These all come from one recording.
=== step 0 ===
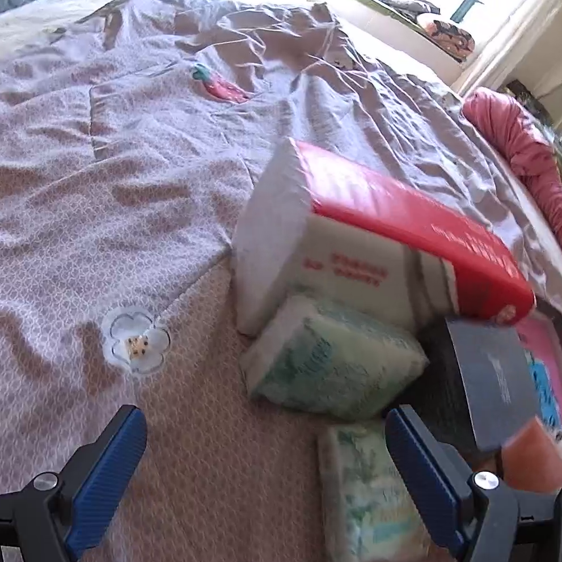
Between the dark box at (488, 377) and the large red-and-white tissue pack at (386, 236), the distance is 9.4 cm.
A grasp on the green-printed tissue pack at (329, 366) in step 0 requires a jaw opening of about 5.2 cm.
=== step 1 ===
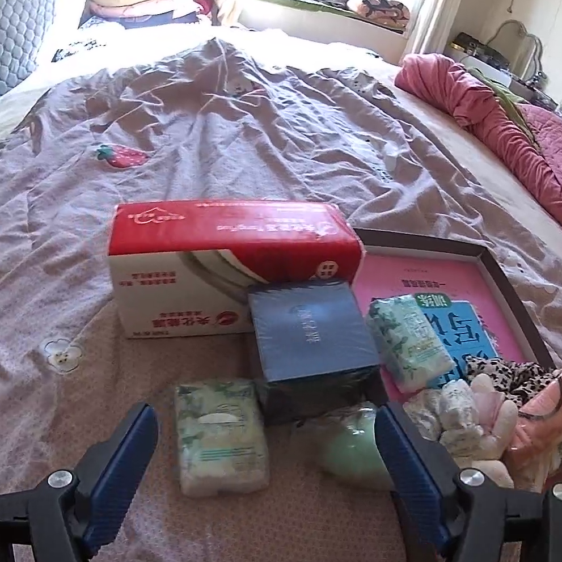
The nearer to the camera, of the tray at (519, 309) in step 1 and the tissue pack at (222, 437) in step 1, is the tissue pack.
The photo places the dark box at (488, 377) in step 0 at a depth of 15.2 cm.
